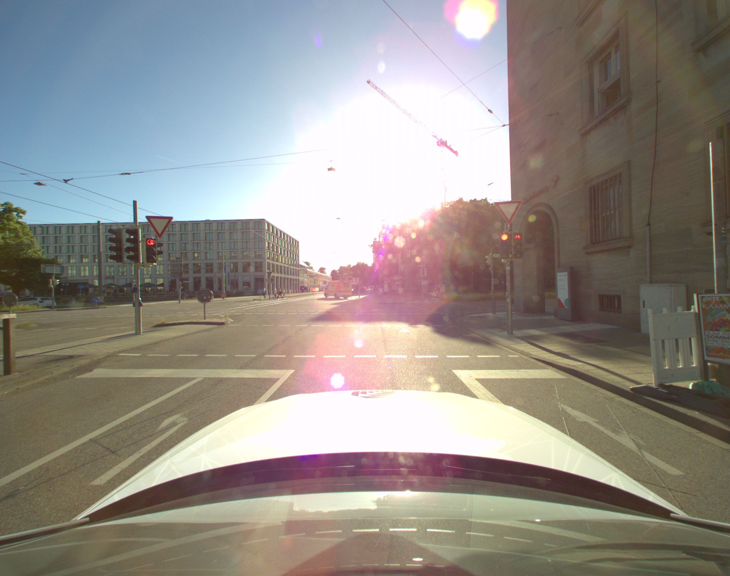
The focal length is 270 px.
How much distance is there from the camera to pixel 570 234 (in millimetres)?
10230

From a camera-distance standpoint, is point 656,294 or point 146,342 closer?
point 656,294

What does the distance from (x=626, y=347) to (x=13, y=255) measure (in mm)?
60426

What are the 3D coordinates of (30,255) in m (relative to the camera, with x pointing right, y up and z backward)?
(-47.23, 4.29, -38.03)

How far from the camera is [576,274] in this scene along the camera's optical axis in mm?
9973

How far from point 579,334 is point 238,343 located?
9.61 meters

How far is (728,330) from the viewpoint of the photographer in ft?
11.3

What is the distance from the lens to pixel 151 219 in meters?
9.15

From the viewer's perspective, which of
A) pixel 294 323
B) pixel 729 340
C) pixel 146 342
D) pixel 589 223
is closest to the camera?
pixel 729 340

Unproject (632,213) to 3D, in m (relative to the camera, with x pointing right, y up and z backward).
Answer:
(7.48, 2.06, -7.78)

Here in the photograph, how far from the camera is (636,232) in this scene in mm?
7676

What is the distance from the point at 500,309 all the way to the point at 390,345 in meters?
12.8

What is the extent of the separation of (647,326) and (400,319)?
10.1m

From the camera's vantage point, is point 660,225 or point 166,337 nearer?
point 660,225

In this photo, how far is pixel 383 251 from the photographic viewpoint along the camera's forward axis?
161 feet

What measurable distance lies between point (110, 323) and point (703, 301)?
20.4m

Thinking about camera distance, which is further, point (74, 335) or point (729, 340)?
point (74, 335)

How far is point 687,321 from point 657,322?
450 mm

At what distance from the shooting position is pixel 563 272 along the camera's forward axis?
10.1 meters

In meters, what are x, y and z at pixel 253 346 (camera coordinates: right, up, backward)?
(-3.09, -1.59, -7.27)

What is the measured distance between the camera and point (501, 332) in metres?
9.02

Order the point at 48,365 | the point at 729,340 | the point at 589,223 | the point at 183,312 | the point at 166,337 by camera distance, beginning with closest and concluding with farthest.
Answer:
the point at 729,340
the point at 48,365
the point at 166,337
the point at 589,223
the point at 183,312

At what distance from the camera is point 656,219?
7.14m
